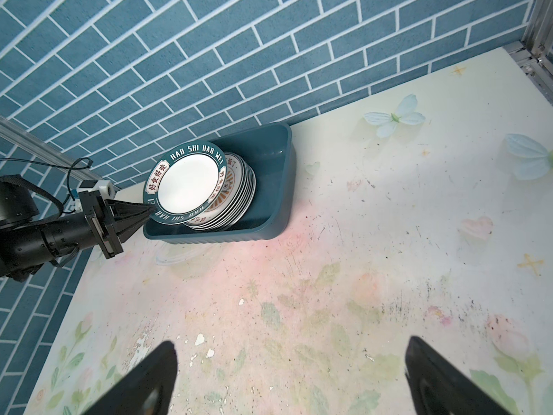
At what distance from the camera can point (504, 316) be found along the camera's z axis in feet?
0.859

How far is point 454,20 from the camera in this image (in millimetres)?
438

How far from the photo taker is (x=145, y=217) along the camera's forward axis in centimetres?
43.2

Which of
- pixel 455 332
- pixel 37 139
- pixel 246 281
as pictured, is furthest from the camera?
pixel 37 139

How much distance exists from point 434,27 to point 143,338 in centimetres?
82.1

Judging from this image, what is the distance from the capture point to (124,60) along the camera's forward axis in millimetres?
524

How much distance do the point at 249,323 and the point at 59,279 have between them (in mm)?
658

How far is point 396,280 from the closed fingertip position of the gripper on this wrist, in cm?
29.9

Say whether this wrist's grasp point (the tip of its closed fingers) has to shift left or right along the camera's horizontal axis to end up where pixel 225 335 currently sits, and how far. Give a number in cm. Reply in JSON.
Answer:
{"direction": "left", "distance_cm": 9.3}

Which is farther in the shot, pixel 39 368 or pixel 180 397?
pixel 39 368

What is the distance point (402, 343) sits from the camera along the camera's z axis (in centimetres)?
29.3

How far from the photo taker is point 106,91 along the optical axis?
0.586 m

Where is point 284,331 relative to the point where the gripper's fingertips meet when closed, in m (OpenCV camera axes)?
(0.011, 0.132, 0.275)

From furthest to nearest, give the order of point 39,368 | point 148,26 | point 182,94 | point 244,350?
point 39,368
point 182,94
point 148,26
point 244,350

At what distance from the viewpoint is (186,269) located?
52.7 cm

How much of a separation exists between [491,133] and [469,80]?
13.1cm

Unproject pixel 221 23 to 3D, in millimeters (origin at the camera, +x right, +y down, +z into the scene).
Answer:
(-103, -325, 462)

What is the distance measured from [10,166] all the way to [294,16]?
818mm

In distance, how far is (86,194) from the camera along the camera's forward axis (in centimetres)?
37.4

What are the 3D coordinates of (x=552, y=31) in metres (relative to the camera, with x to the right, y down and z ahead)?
(0.504, -0.301, 0.416)

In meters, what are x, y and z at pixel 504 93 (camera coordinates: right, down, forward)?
(0.395, -0.184, 0.394)

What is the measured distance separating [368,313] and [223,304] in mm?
262

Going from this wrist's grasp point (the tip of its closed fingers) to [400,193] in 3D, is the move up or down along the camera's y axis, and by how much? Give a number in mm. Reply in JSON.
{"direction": "up", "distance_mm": 76}

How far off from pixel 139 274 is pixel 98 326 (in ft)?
0.465

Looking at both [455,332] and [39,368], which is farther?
[39,368]

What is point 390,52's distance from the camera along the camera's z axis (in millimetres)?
486

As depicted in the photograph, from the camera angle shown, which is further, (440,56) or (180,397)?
(440,56)
